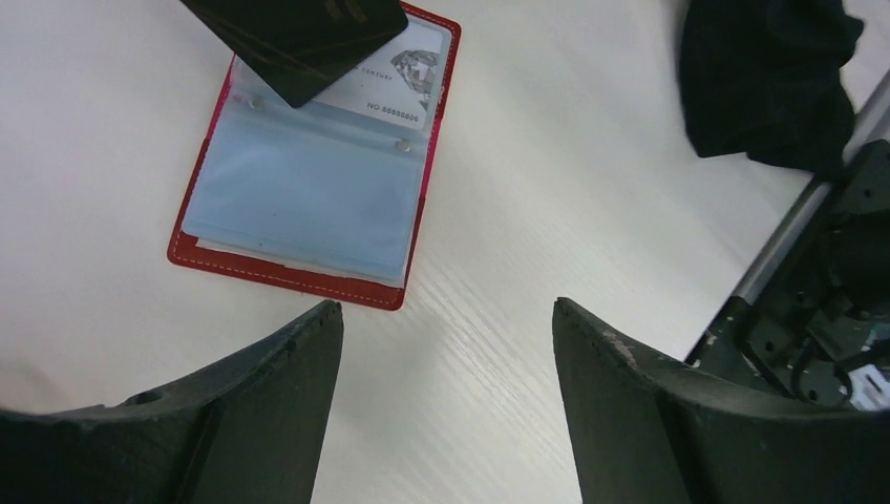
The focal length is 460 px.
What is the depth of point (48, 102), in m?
0.191
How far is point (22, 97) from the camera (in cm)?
18.9
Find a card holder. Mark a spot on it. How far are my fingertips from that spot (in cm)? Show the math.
Where the fingertips would meet: pixel (446, 310), depth ≈ 14.9 cm
Card holder: pixel (301, 210), depth ≈ 20.4 cm
Ahead = object depth - fingertip depth = 20.4 - 14.9 = 5.5 cm
Right of the fingertips ≈ -6.6 cm
Down from the fingertips ≈ -3.8 cm
Distance = sqrt(ahead^2 + right^2 + down^2) = sqrt(5.5^2 + (-6.6)^2 + (-3.8)^2) = 9.4 cm
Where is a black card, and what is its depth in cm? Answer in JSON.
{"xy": [301, 39], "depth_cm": 14.8}
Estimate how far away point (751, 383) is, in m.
0.264
